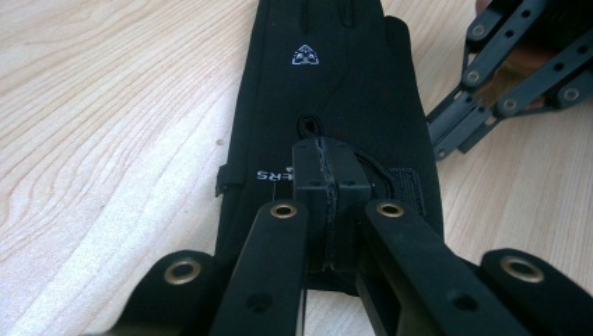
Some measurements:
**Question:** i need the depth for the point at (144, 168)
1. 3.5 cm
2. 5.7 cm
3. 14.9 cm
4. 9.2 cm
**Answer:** 3

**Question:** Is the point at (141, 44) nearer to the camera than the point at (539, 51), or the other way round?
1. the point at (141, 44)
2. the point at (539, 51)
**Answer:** 2

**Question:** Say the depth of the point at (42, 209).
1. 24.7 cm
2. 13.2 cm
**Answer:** 2

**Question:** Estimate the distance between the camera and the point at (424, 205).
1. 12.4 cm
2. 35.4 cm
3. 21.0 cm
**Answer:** 1

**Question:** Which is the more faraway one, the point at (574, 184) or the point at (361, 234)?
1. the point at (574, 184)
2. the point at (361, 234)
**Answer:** 1

